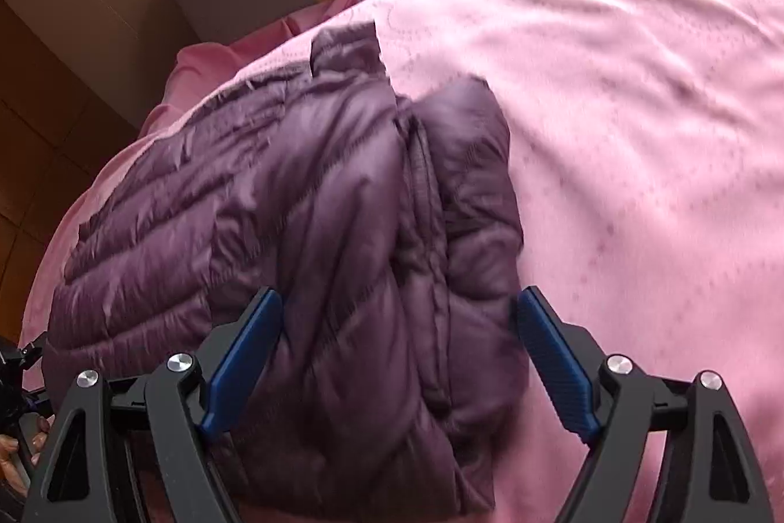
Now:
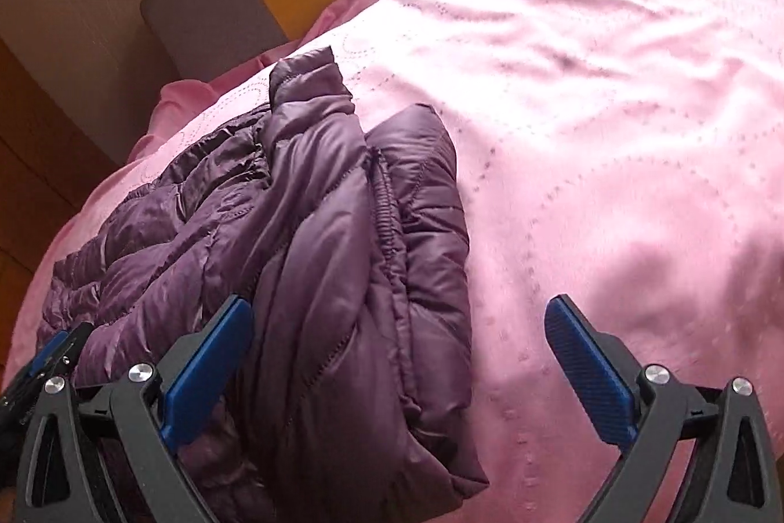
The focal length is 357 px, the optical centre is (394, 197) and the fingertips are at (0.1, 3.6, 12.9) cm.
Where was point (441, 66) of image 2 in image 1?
[524, 69]
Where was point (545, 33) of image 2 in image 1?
[651, 43]
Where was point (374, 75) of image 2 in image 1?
[433, 69]
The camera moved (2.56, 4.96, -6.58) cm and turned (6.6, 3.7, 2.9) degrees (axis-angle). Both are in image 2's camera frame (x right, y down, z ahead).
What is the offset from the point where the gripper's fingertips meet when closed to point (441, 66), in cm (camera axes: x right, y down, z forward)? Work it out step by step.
Match in image 1: (524, 69)
Lens distortion: too large to triangulate
Estimated depth ≈ 28.8 cm
Right of the camera ≈ 4.0 cm
Down from the camera ≈ -11.2 cm
From the fingertips = (right, down, depth) − fingertips = (4.0, -11.2, 28.8) − (0.1, 3.6, 12.9) = (3.9, -14.8, 15.9) cm
Would closing now pinch that exact spot? no
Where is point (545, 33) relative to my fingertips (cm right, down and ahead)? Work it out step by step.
Match in image 1: (651, 43)
Lens distortion: too large to triangulate
Estimated depth ≈ 25.6 cm
Right of the camera ≈ 12.6 cm
Down from the camera ≈ -13.7 cm
From the fingertips = (right, down, depth) − fingertips = (12.6, -13.7, 25.6) − (0.1, 3.6, 12.9) = (12.5, -17.3, 12.7) cm
Would closing now pinch that exact spot? no
